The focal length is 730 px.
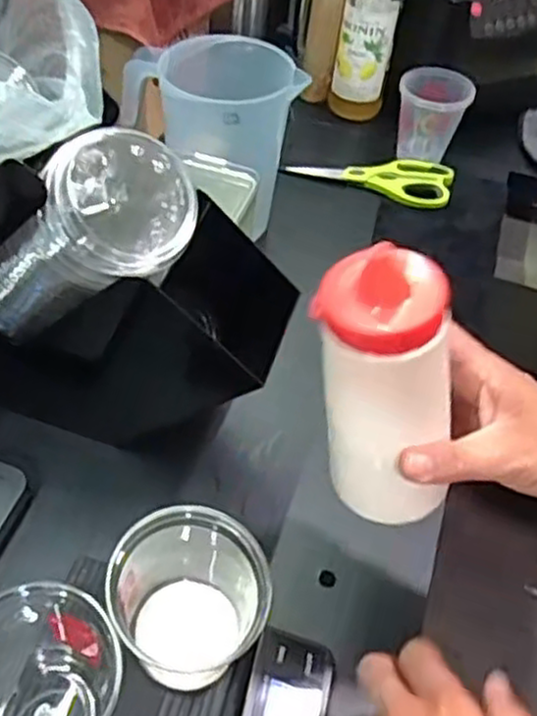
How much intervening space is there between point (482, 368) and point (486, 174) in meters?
0.583

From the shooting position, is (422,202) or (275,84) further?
(422,202)

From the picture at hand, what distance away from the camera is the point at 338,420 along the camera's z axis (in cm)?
43.0

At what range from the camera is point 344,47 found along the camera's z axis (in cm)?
92.2

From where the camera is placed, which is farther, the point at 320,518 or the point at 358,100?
the point at 358,100

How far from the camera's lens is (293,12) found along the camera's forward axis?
99.0 centimetres

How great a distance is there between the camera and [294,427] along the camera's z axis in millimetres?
655

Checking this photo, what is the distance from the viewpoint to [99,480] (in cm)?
62.0

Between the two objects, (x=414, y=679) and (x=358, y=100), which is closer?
(x=414, y=679)

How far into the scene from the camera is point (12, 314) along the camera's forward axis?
0.545 m

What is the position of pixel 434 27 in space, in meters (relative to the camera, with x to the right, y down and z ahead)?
(0.210, -0.418, 0.905)

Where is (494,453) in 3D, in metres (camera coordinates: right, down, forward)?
(0.120, 0.050, 0.413)

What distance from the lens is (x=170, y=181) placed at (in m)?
0.481

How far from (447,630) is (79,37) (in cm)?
135.7

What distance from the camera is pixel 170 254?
0.471 m

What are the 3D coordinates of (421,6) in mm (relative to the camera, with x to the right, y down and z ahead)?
(192, -438, 888)

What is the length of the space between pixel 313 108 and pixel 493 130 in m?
0.249

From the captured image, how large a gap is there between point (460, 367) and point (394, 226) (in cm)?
45.7

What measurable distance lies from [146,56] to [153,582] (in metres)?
0.485

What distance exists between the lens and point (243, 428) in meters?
0.655

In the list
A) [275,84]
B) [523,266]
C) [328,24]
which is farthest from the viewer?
[523,266]

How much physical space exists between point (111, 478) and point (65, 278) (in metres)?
0.199

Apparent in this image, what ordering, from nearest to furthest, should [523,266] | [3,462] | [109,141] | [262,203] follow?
[109,141], [3,462], [262,203], [523,266]
